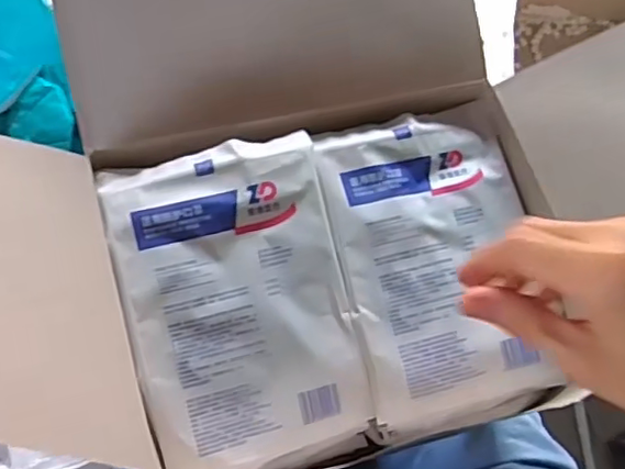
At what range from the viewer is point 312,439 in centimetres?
37.4

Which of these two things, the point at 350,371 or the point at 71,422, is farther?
the point at 350,371

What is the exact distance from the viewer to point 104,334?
32.6 cm

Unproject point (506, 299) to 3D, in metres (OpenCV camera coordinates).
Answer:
(0.083, 0.028, 0.280)

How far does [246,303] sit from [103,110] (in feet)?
0.461

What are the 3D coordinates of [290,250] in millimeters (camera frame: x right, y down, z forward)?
(-13, 10, 379)

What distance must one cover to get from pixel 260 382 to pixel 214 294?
0.186 feet

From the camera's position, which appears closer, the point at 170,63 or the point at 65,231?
the point at 65,231

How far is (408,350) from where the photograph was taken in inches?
15.14

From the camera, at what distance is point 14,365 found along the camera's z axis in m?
0.284

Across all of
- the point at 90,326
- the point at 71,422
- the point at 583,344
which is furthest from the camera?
the point at 90,326

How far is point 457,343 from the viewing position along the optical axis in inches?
15.20

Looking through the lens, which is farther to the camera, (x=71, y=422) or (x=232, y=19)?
(x=232, y=19)

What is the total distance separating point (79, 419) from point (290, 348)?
4.89 inches

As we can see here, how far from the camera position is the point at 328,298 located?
1.252 feet

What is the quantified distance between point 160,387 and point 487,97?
0.266 m

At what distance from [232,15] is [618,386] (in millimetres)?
297

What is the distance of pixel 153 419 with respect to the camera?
0.355 m

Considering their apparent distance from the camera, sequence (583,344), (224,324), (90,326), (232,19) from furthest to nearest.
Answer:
1. (232,19)
2. (224,324)
3. (90,326)
4. (583,344)

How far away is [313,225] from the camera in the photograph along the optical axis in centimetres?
38.5

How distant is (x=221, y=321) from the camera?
1.203 feet

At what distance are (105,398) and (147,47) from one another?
0.674 feet

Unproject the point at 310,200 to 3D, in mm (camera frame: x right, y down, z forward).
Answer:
(-1, -20, 387)
